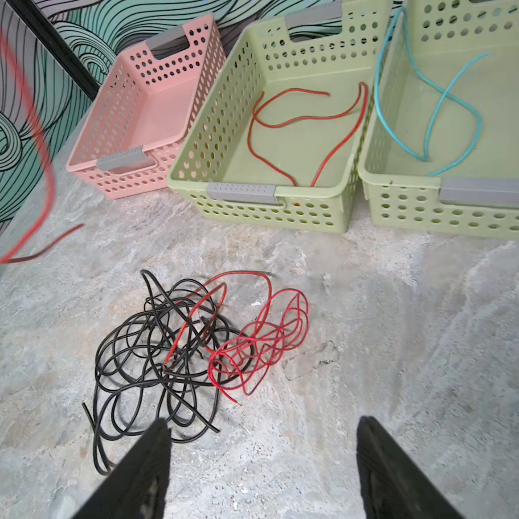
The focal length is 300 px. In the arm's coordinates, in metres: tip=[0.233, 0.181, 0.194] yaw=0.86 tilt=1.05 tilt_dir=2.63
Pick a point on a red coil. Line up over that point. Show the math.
Red coil: at (266, 341)
Spot straight below the gripper: (333, 449)
Gap right in the image ≈ -0.056 m
Gap up in the image ≈ 0.091 m
Image right, in the arm's axes = (cos(yaw), sin(yaw)) = (cos(0.86), sin(0.86)) = (0.652, 0.758)
Image up, in the arm's axes = (-sin(yaw), cos(yaw)) = (-0.758, 0.652)
Move = gap right * image right + gap up * image up = -0.056 * (0.652, 0.758) + 0.091 * (-0.758, 0.652) = (-0.105, 0.017) m
Goal = tip + move = (0.233, 0.181) + (-0.105, 0.017) = (0.128, 0.198) m
Length of the move = sqrt((-0.105)^2 + 0.017^2) = 0.106 m
Lined up to begin with (within 0.02 m)? 0.106 >= 0.02, so no
